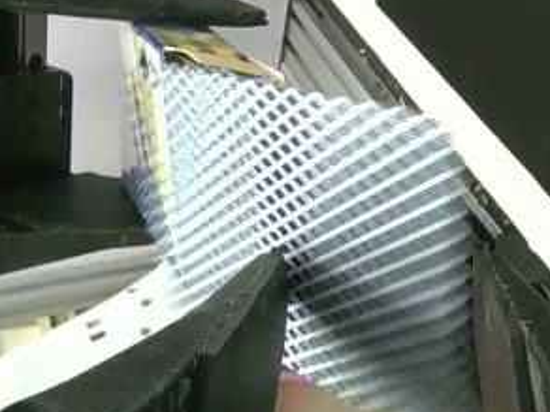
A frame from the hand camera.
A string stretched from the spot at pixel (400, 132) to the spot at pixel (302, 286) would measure 4.2 centimetres.
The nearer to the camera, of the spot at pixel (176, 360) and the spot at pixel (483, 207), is the spot at pixel (176, 360).
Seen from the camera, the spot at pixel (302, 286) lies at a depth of 15.7 centimetres.
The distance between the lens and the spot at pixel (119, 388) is 8.7 centimetres.
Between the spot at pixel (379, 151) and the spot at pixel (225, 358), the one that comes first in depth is the spot at pixel (225, 358).
